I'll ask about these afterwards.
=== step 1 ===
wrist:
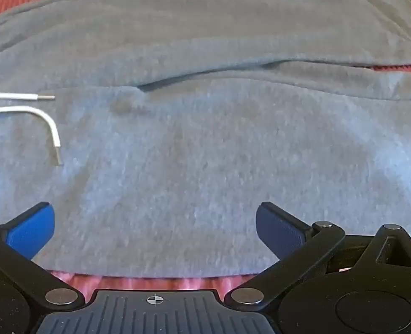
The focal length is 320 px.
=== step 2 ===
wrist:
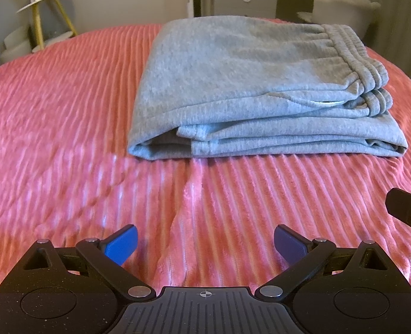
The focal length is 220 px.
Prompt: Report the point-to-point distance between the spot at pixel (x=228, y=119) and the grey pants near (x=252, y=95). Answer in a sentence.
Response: My estimate is 3.6 centimetres.

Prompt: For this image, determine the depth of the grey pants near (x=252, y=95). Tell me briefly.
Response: Close to 20.4 centimetres.

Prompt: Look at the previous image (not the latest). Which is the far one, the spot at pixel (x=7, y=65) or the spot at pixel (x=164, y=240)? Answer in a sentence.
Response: The more distant is the spot at pixel (x=7, y=65).

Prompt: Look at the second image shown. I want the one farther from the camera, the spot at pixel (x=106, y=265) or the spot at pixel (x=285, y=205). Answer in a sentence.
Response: The farther one is the spot at pixel (x=285, y=205).

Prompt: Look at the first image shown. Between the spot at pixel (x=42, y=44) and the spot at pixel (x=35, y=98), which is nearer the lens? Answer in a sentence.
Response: I'd say the spot at pixel (x=35, y=98).

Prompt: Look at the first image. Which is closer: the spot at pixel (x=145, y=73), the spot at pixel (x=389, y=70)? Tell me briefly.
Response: the spot at pixel (x=145, y=73)

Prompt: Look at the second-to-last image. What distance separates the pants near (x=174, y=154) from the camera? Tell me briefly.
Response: Roughly 29.3 centimetres from the viewpoint.

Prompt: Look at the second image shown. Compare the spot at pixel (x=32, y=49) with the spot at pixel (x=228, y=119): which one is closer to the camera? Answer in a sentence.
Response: I'd say the spot at pixel (x=228, y=119).

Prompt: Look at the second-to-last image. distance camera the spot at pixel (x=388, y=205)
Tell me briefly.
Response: Roughly 27.5 centimetres from the viewpoint.

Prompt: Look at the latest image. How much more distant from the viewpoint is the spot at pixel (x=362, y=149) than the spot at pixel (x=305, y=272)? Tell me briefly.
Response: Roughly 14.6 centimetres.

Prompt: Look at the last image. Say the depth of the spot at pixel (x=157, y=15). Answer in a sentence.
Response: It's about 148.0 centimetres away.

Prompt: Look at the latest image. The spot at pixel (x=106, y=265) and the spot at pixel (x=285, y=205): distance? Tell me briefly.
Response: Close to 15.8 centimetres.

